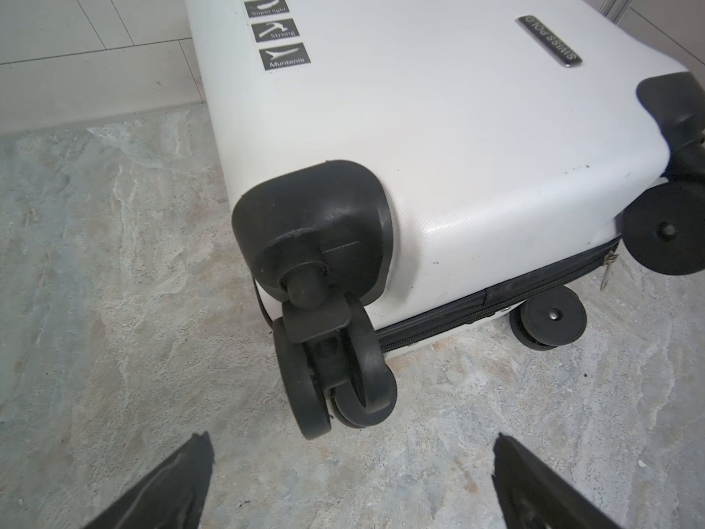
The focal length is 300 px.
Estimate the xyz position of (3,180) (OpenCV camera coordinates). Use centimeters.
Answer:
(-47.1, -10.7, 40.4)

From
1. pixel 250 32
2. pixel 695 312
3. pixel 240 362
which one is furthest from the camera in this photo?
pixel 695 312

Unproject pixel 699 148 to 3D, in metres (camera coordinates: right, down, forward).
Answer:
(0.186, -0.058, 0.162)

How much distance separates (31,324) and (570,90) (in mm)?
515

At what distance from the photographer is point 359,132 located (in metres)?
0.153

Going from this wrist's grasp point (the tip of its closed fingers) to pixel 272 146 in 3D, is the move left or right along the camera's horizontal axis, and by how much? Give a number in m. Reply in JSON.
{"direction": "left", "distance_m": 0.038}

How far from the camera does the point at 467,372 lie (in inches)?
12.13

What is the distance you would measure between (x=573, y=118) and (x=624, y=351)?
0.969 feet

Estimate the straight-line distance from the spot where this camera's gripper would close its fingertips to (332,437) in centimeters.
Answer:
20.9

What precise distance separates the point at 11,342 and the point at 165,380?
172 millimetres

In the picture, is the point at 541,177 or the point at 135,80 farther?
the point at 135,80

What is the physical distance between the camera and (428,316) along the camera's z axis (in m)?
0.202

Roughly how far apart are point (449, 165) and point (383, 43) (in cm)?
9.7

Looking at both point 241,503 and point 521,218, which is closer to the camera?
point 521,218

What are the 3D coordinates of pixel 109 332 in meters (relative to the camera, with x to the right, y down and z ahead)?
(-0.260, 0.068, 0.314)

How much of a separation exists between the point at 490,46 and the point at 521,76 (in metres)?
0.032

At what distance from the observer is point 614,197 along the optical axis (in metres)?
0.169

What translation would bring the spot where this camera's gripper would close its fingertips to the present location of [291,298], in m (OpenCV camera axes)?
(-0.026, -0.041, 0.038)

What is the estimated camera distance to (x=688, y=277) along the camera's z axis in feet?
1.227

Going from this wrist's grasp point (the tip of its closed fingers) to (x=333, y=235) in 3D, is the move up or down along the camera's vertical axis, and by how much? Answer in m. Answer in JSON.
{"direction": "up", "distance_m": 0.067}

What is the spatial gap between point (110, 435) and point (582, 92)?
17.43 inches

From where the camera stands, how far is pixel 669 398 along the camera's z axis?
0.305 meters

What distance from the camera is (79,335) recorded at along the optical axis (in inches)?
12.24

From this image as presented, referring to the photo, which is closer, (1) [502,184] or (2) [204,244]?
(1) [502,184]

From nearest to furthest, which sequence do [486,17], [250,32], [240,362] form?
[250,32] < [486,17] < [240,362]

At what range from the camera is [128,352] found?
30.5 centimetres

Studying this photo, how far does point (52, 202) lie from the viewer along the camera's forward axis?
1.276ft
